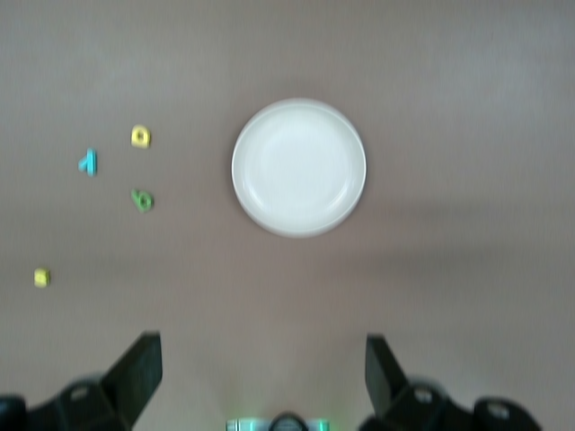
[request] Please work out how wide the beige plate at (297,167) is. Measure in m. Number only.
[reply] 0.199
